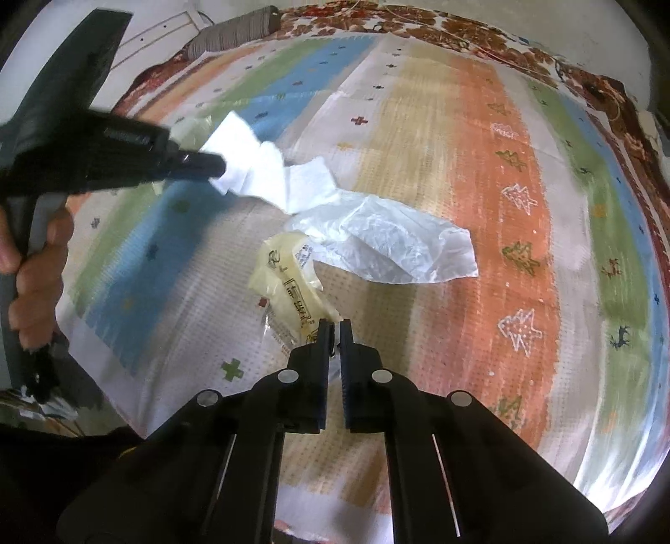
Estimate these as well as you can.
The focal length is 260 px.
Compared with the spot at pixel (221, 313), is the spot at pixel (285, 398) farther from the camera? Answer: No.
For the spot at pixel (429, 70) and the spot at pixel (294, 155), whose distance to the camera is larger? Answer: The spot at pixel (429, 70).
What's the camera depth reading for the spot at pixel (542, 164), in m? Answer: 0.225 m.
Estimate the camera's range to the spot at pixel (197, 97). In m, please. Answer: 0.404 m.
